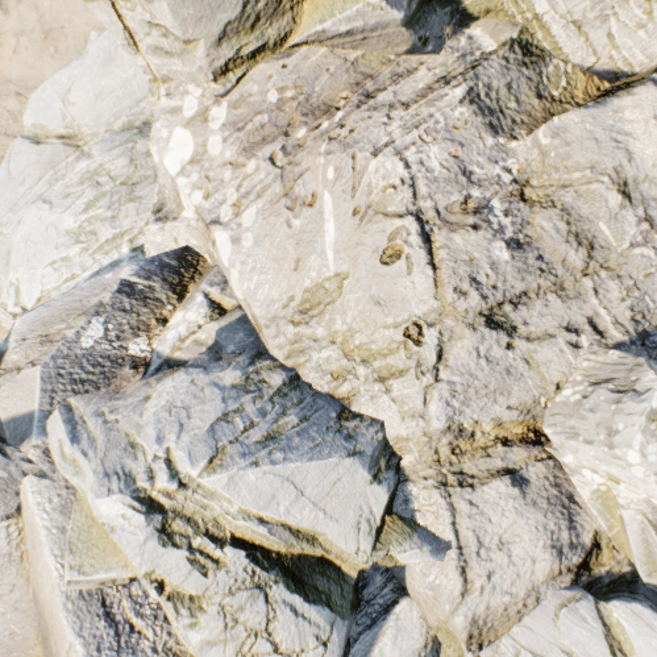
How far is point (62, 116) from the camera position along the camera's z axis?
1492 centimetres

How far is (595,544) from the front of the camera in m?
7.46

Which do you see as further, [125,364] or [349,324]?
[125,364]

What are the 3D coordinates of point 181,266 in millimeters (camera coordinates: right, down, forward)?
(-3266, -1404, 9325)

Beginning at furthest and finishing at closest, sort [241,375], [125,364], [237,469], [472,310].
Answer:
1. [125,364]
2. [241,375]
3. [472,310]
4. [237,469]

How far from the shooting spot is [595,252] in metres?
7.68

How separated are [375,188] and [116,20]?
648 cm

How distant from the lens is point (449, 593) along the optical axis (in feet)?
24.0

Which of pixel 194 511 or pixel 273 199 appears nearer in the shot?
pixel 194 511

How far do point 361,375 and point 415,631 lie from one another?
4563 mm

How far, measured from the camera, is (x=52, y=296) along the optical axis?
1297 centimetres

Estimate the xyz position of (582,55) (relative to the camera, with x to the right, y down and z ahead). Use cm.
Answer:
(491, -528, 769)

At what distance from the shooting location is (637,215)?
7460mm

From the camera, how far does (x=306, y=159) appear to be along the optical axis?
27.0ft

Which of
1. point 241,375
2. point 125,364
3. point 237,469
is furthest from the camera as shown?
point 125,364

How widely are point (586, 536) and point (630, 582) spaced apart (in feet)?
4.14

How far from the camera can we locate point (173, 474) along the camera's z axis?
6.95 meters

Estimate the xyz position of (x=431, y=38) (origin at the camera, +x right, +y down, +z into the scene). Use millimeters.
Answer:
(2032, -5744, 7900)

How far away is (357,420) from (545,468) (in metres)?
3.41

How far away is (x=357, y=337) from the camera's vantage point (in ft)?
25.9

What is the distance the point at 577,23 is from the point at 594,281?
15.7 feet

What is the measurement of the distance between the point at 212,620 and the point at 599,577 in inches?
259
